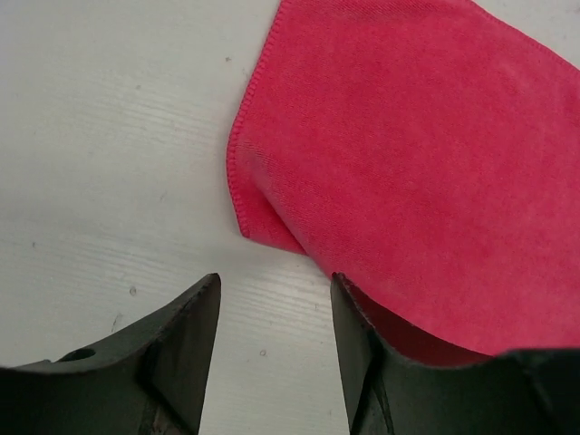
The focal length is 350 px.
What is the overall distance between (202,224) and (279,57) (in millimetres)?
115

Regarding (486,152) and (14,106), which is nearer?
(14,106)

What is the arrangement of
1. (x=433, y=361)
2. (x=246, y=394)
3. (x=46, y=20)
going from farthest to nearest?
(x=246, y=394) → (x=46, y=20) → (x=433, y=361)

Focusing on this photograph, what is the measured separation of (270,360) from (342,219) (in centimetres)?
10.6

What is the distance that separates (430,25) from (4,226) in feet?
0.964

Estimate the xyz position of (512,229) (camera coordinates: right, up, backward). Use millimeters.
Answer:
(159, -7, -257)

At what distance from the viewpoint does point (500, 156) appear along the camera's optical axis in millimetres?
251

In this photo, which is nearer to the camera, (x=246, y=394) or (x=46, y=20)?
(x=46, y=20)

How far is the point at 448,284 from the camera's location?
0.254 metres

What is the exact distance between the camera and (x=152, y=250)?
8.54 inches

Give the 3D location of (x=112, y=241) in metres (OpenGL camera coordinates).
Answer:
(-0.111, -0.013, -0.212)

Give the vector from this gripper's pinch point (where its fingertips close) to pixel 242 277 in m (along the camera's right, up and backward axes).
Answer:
(-0.026, -0.013, -0.081)

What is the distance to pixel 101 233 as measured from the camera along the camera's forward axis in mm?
210

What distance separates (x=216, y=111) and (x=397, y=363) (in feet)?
0.627

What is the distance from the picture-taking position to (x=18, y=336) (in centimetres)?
20.7

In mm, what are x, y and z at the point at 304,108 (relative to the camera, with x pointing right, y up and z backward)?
(5, 71, -225)

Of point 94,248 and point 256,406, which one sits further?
point 256,406

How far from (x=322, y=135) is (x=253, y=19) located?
0.082m

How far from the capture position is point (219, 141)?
0.717ft

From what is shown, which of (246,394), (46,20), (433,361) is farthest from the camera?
(246,394)

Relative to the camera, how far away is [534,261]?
264 mm

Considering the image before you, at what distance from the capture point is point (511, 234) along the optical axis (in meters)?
0.257

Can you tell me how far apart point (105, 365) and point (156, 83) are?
0.188 meters

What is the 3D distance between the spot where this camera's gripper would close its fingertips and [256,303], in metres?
0.091

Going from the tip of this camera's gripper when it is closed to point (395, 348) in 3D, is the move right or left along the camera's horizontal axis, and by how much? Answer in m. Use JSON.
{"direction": "right", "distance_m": 0.030}

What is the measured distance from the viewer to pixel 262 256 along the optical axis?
23.0 cm

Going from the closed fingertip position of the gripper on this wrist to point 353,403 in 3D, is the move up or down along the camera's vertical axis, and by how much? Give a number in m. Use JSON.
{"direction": "down", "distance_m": 0.031}
